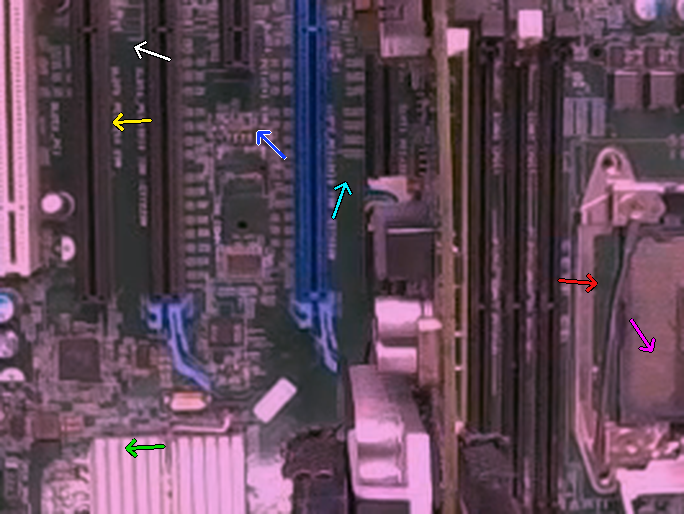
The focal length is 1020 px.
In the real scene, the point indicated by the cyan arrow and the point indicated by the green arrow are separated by 9.7 cm, point to point.
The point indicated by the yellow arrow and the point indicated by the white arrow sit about 2.2 cm from each other.
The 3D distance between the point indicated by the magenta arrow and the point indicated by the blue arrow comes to 13.1 cm.
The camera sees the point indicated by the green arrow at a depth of 29.0 cm.
